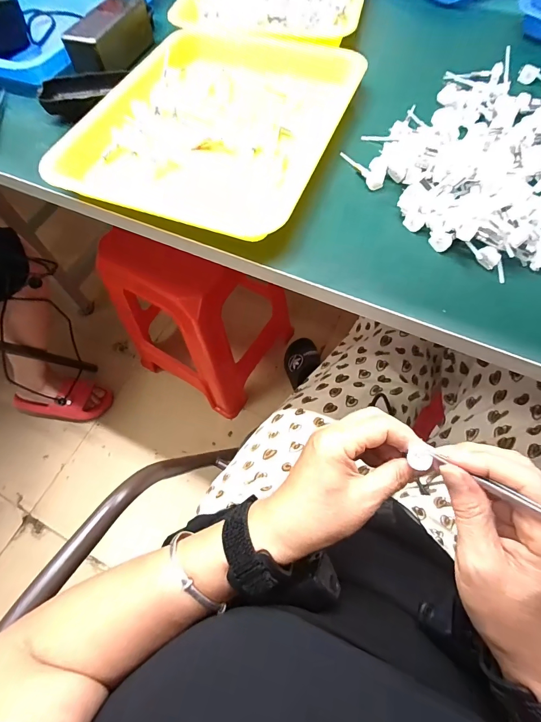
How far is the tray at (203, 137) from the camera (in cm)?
40.5
